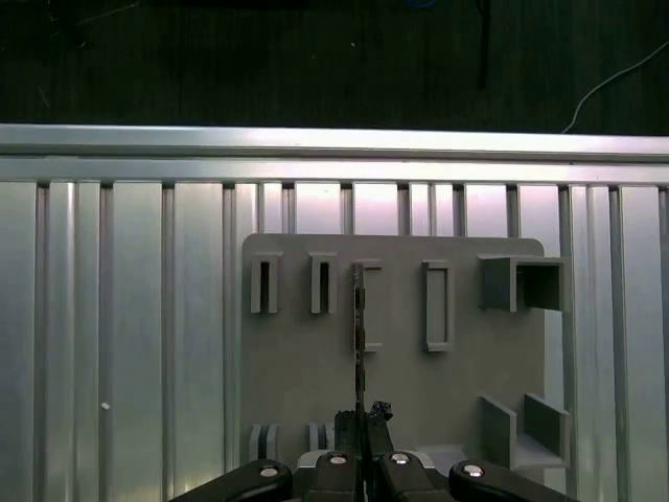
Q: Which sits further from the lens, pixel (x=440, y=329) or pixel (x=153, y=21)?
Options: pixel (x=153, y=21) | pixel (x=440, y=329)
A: pixel (x=153, y=21)
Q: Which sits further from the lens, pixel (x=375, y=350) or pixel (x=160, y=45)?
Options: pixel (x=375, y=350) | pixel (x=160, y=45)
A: pixel (x=160, y=45)
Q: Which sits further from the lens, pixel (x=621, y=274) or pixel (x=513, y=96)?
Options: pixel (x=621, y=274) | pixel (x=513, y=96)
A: pixel (x=513, y=96)
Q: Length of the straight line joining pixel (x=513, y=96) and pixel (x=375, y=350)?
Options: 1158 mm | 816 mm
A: 1158 mm
